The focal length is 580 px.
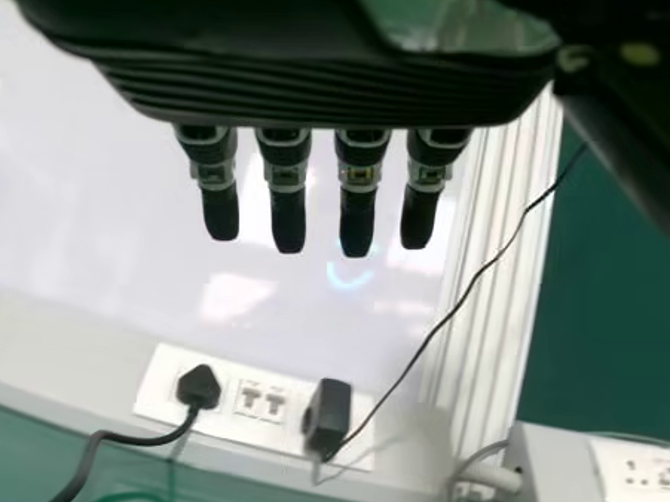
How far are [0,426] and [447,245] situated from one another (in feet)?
1.364

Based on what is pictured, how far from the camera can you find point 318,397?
0.424 m

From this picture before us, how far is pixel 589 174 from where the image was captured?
0.595 m

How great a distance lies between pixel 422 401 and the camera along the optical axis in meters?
0.517

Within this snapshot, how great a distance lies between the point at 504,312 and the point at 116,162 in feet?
1.308

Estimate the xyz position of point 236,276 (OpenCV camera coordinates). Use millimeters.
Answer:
(-88, 23, 516)

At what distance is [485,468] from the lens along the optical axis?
0.478 m

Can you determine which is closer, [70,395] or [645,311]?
[70,395]

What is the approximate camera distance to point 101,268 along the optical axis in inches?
19.58

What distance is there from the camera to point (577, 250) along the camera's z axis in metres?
0.572

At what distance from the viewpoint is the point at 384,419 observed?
1.571 feet

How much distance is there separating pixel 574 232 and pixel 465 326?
0.158 m

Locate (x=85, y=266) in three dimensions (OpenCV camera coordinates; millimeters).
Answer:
(-225, 14, 495)

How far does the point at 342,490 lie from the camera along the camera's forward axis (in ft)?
1.378

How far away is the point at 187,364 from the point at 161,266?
0.100 meters

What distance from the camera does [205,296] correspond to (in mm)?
507

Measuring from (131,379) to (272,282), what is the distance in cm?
15.2

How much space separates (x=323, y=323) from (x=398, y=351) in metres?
0.075

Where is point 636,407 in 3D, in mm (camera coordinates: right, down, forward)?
(316, 165, 547)

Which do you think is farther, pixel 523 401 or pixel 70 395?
pixel 523 401
